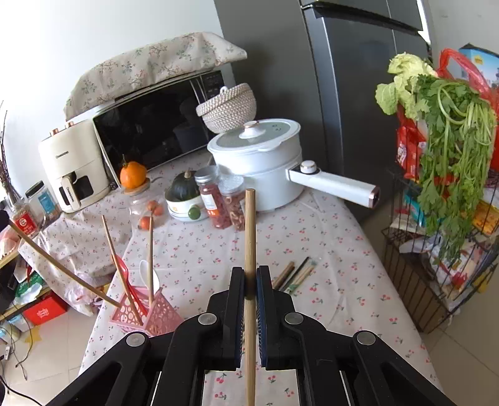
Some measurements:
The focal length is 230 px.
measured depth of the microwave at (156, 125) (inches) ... 26
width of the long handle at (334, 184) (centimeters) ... 4
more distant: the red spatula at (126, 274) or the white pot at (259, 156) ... white pot
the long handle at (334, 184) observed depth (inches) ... 17
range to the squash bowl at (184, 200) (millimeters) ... 604
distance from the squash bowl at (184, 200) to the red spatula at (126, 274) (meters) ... 0.31
